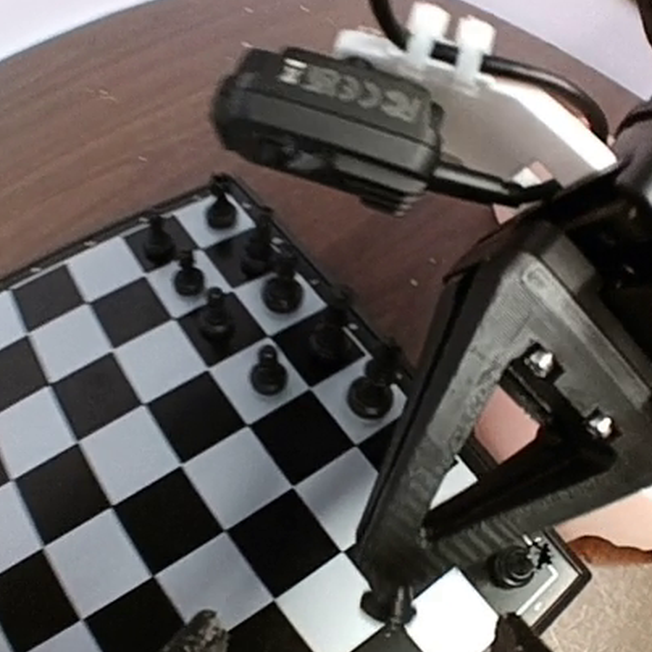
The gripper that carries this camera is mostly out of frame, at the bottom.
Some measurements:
Moving straight along its axis, the tool tip reaches the level of the black pawn at (268, 376) after 0.14 m.
Moving straight along its axis, the tool tip reaches the level of the board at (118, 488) after 0.09 m.
In the left-right direction, the board is displaced from the claw by 0.09 m to the left.
In this image, the black pawn at (268, 376) sits on the gripper's left.
